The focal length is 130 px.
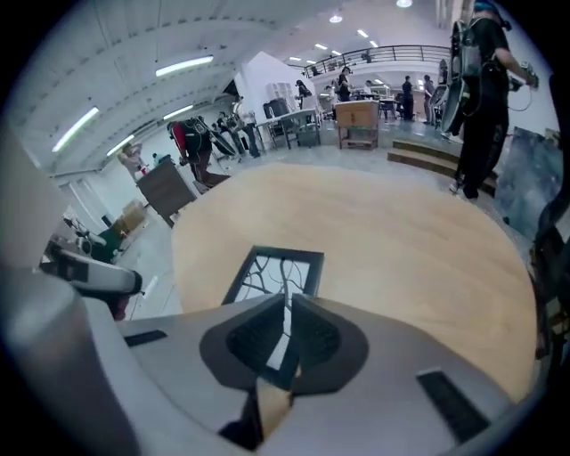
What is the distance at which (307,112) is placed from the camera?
6.459 ft

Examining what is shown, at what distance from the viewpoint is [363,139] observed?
5.425ft

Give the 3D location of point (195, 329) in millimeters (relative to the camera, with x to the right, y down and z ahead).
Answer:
(-46, 52, 50)

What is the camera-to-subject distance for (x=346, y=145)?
1880 millimetres

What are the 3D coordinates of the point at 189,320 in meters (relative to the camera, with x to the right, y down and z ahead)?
(-0.054, 0.051, 0.056)

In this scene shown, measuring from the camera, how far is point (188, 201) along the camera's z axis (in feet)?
4.466

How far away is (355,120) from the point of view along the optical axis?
1463mm

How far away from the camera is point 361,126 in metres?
1.473

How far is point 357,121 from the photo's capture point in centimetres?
145.7

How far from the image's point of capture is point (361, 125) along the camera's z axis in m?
1.465
